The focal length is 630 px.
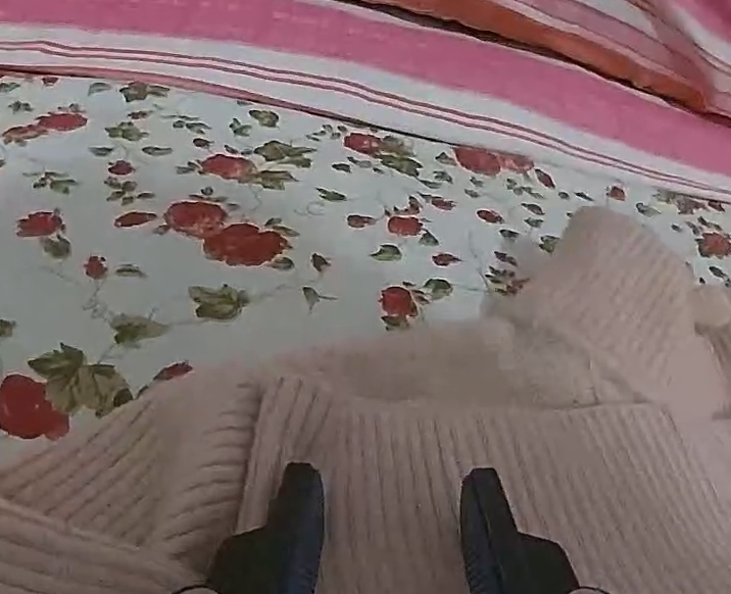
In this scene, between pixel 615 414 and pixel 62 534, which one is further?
pixel 615 414

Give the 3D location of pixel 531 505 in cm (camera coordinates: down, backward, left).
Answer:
(4.5, -12.7, -3.6)

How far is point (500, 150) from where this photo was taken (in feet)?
0.963

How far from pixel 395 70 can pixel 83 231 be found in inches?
7.06

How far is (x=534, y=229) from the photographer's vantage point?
0.249m

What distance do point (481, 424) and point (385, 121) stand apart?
17.5 cm

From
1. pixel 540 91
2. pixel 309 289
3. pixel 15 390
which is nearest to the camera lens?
pixel 15 390

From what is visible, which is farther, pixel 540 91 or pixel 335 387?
pixel 540 91

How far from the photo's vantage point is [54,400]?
0.127 metres

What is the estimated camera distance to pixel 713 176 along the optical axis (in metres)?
0.334

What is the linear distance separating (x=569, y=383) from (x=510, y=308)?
1.32 inches

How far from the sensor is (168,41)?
0.888 ft

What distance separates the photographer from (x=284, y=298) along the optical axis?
0.175 meters

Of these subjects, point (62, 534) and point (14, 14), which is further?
point (14, 14)

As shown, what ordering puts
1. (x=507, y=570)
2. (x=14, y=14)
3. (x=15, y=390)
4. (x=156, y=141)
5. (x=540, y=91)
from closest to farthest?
(x=507, y=570) → (x=15, y=390) → (x=156, y=141) → (x=14, y=14) → (x=540, y=91)

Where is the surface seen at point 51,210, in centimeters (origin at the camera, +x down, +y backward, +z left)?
(-2.7, -17.5, 9.6)

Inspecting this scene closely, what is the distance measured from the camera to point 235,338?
0.158 metres

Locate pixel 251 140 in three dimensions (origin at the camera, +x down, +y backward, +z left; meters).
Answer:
(-0.063, -0.244, 0.046)

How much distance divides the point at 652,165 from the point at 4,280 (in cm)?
31.6

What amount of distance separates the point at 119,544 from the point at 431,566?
0.189 feet

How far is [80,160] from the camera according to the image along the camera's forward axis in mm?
199

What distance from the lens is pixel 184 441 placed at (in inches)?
4.81

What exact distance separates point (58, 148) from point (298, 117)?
0.106 m
